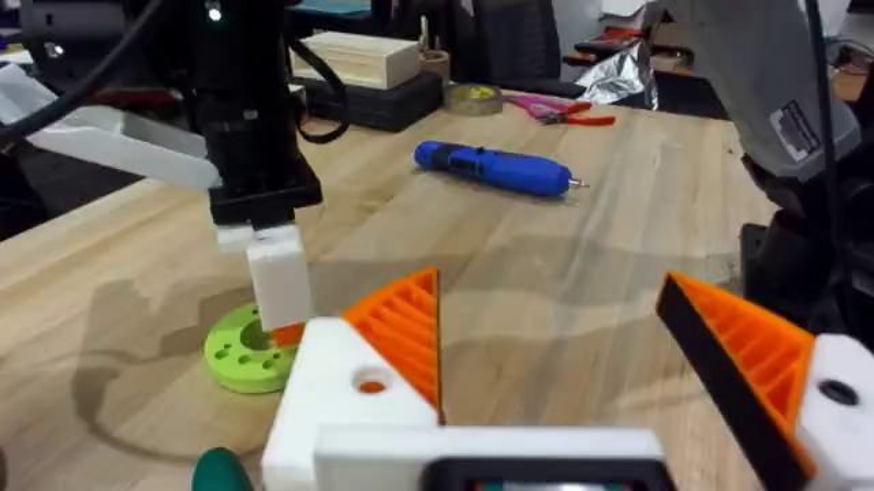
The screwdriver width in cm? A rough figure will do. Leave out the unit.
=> 4
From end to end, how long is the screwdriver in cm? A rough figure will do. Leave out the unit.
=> 22
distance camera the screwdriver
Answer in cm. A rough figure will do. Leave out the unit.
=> 59
